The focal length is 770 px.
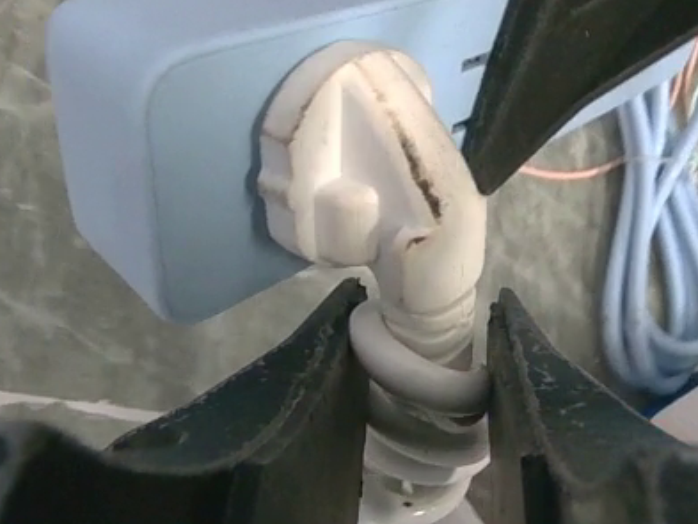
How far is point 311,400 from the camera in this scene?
92 millimetres

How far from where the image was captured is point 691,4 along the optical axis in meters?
0.15

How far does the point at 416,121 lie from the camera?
0.10 metres

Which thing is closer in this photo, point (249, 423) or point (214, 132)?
point (249, 423)

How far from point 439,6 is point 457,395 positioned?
0.203ft

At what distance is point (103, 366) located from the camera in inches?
9.82

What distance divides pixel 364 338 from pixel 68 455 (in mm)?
78

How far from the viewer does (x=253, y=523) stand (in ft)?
0.21

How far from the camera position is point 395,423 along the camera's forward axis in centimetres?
13.4

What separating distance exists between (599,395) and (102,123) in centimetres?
7.1

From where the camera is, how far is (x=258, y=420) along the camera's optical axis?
0.09m

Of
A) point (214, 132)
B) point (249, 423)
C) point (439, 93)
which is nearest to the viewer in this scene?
point (249, 423)

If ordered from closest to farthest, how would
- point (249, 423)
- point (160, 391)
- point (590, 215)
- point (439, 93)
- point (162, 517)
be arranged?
point (162, 517), point (249, 423), point (439, 93), point (160, 391), point (590, 215)

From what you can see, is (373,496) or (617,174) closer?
(373,496)

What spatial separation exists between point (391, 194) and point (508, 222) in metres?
0.21

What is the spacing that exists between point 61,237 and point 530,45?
17.4 centimetres

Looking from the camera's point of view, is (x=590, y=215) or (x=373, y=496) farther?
(x=590, y=215)

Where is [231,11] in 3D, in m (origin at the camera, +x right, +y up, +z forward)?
(-0.015, 0.033, 0.104)

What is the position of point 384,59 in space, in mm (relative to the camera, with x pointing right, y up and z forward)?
(5, 29, 108)

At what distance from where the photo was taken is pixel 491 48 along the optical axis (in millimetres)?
133

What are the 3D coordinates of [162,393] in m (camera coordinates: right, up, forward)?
(-0.056, -0.040, 0.253)

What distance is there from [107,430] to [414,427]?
5.56 inches

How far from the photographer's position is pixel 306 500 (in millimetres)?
85
